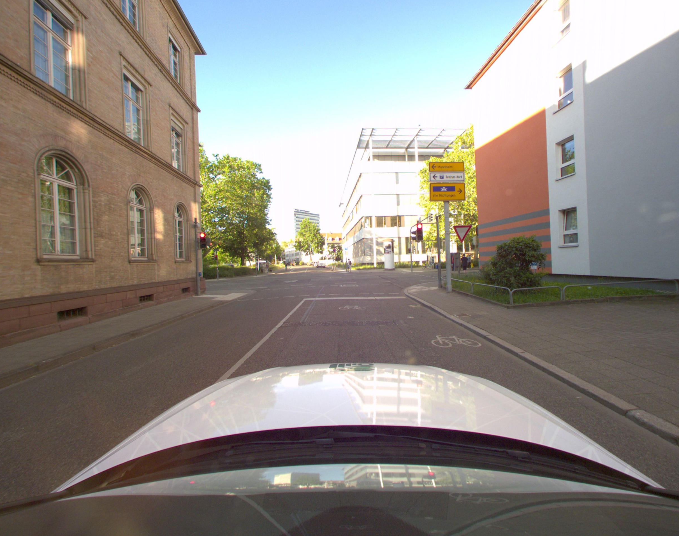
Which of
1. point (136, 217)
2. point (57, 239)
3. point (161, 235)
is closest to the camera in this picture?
point (57, 239)

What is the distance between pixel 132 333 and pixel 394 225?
48.6m

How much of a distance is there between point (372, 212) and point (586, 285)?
1560 inches

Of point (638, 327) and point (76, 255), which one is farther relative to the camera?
point (76, 255)

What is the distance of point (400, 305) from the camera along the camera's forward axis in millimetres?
9383

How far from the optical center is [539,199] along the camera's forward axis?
11.9 meters

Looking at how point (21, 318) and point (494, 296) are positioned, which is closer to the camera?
point (21, 318)

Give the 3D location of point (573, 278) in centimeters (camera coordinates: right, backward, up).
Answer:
(951, -1071, -43)

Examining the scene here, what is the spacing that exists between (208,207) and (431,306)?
2812 cm

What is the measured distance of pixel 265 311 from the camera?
29.7 feet

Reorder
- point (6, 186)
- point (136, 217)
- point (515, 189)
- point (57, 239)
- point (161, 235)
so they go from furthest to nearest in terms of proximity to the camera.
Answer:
point (515, 189)
point (161, 235)
point (136, 217)
point (57, 239)
point (6, 186)

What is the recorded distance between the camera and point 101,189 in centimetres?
854

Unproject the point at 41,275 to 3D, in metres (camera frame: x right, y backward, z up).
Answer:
(-7.05, -6.70, -0.16)

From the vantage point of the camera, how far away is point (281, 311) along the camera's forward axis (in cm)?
894

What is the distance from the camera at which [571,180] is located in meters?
10.3

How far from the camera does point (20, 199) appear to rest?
6203 millimetres

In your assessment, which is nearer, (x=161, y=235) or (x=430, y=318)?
(x=430, y=318)

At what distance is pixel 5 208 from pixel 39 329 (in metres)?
2.67

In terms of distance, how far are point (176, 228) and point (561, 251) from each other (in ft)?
56.6

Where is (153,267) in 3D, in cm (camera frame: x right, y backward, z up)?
(-733, -1099, 4)

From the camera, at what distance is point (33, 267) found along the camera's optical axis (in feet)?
21.2

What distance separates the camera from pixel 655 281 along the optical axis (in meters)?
8.00

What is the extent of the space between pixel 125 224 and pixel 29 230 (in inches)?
123
